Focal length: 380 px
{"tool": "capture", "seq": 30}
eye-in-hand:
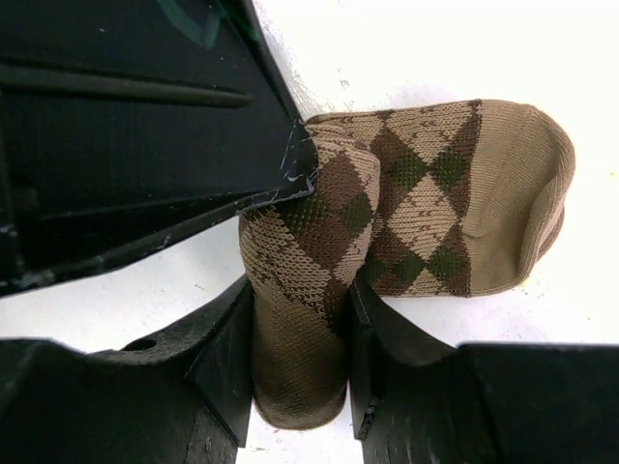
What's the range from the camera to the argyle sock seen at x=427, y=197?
0.141 m

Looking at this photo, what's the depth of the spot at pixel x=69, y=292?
0.172 m

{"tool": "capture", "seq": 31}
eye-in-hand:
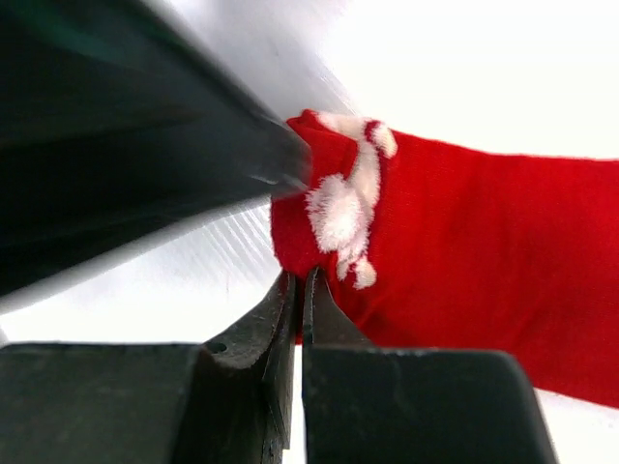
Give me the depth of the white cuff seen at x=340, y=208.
0.131 m

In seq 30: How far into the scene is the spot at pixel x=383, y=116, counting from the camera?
0.145 m

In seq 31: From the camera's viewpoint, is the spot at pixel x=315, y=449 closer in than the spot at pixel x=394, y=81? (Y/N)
Y

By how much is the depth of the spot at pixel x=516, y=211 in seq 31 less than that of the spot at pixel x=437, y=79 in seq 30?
0.024 m

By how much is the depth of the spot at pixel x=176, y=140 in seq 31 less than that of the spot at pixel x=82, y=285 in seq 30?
0.098 m

